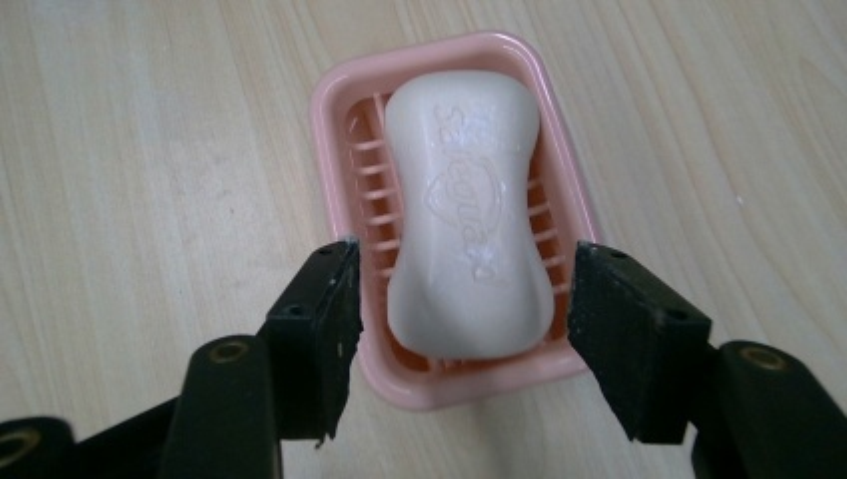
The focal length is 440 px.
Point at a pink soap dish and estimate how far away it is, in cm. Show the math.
Position in the image: (422, 384)
Edge pixels: (424, 44), (498, 391)
Span in the image = √((498 - 424)² + (391 - 44)²) = 355 px
Real span ≈ 12.0 cm
Distance = focal length × real span / span in the image = 440 × 12.0 / 355 = 14.9 cm
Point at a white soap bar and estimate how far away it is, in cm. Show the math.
Position in the image: (468, 284)
Edge pixels: (467, 70), (471, 358)
Span in the image = √((471 - 467)² + (358 - 70)²) = 288 px
Real span ≈ 8.9 cm
Distance = focal length × real span / span in the image = 440 × 8.9 / 288 = 13.6 cm
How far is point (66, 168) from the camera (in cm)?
18.1
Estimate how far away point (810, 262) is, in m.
0.172
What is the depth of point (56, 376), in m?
0.167
